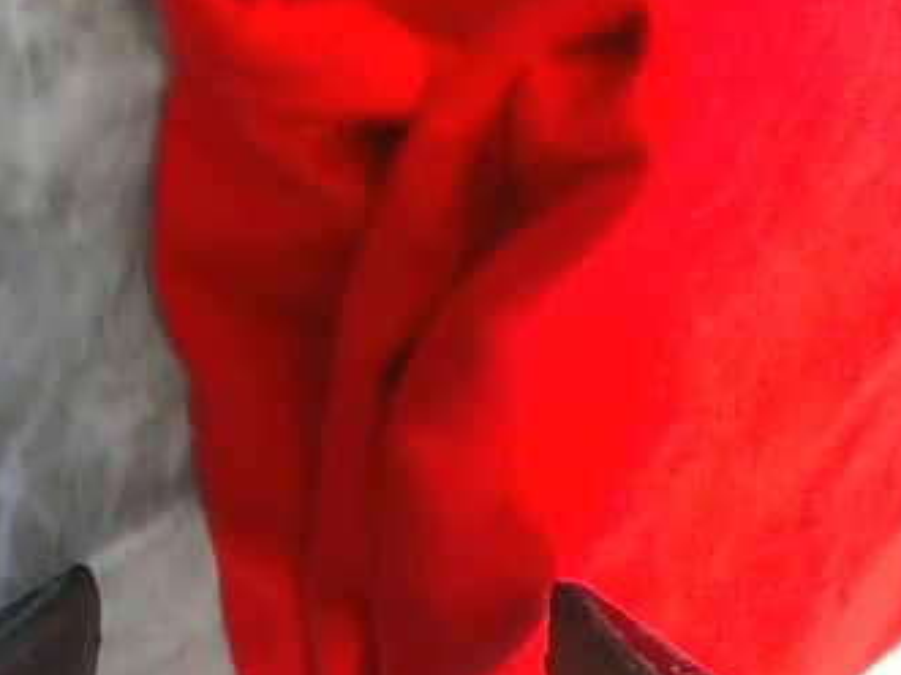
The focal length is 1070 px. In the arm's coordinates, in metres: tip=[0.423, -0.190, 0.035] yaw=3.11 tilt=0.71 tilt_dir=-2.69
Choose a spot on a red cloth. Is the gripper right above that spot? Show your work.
Red cloth: at (657, 216)
Where the gripper would land: (318, 601)
Offset right in the image ≈ 0.032 m
Offset up in the image ≈ 0.055 m
Image right, in the arm's axes = (cos(yaw), sin(yaw)) = (cos(3.11), sin(3.11)) = (-1.000, 0.032)
Image up, in the arm's axes = (-sin(yaw), cos(yaw)) = (-0.032, -1.000)
Move = offset right · image right + offset up · image up = 0.032 · (-1.000, 0.032) + 0.055 · (-0.032, -1.000) = (-0.034, -0.054) m
Target = tip + move = (0.423, -0.190) + (-0.034, -0.054) = (0.389, -0.244) m
Distance to move = √((-0.034)² + (-0.054)²) = 0.064 m
Lined up (within 0.02 m)? 0.064 ≥ 0.02, so no
